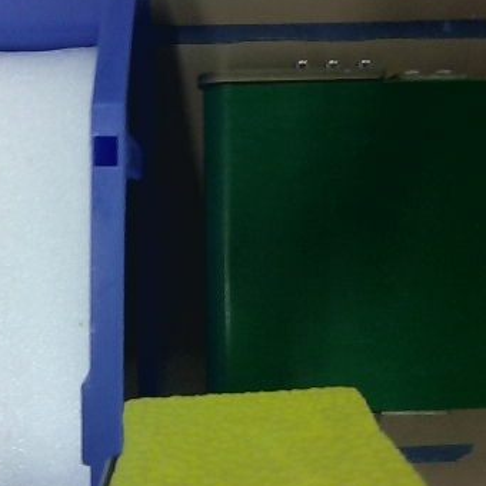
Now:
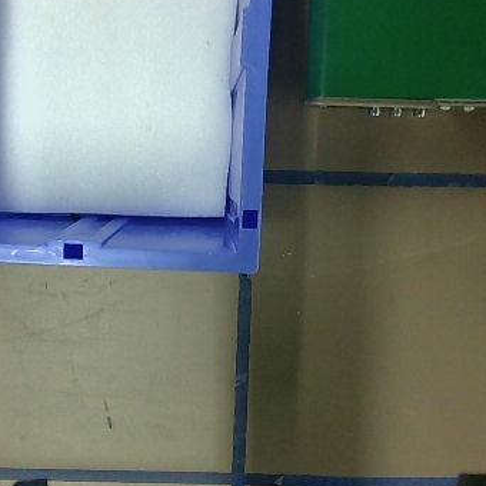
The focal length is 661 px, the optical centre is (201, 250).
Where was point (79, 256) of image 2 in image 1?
out of view
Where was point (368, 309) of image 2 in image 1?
out of view
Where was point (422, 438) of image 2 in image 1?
out of view
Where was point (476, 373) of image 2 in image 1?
out of view
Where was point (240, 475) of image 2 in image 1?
out of view
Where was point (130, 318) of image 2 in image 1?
out of view
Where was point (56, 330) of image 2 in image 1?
out of view
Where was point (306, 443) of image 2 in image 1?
out of view
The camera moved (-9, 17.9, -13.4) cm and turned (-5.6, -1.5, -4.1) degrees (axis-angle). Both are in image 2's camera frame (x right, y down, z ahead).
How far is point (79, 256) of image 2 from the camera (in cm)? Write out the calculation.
Same point in image 1: out of view, so can't triangulate
Depth ≈ 36.6 cm
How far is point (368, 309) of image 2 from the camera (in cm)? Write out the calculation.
Same point in image 1: out of view, so can't triangulate
Depth ≈ 50.2 cm
